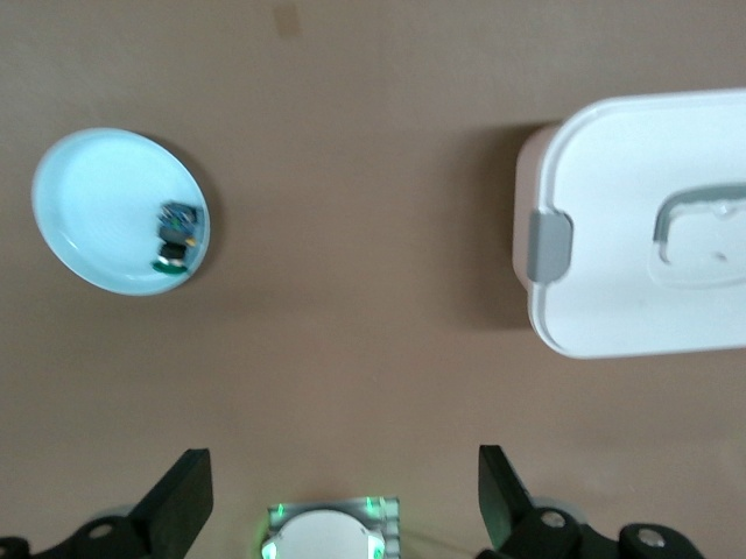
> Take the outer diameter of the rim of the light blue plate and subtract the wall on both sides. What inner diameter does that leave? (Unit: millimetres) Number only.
179
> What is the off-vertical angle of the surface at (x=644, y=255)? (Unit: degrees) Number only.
88
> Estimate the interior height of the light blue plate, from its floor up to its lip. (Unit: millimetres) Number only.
17
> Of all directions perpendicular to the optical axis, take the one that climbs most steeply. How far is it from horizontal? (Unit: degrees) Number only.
20
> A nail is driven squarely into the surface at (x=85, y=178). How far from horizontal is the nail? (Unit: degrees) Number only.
89
